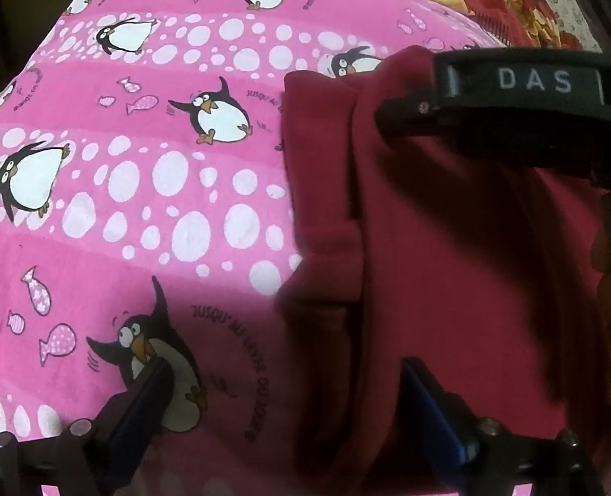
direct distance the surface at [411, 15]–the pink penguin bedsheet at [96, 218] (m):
0.27
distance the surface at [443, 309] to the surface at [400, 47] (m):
0.20
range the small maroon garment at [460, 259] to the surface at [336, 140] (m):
0.08
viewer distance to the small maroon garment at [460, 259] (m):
0.13
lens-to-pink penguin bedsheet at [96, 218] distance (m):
0.12
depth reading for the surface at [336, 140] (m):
0.15
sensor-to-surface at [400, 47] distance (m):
0.20
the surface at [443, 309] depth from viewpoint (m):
0.12
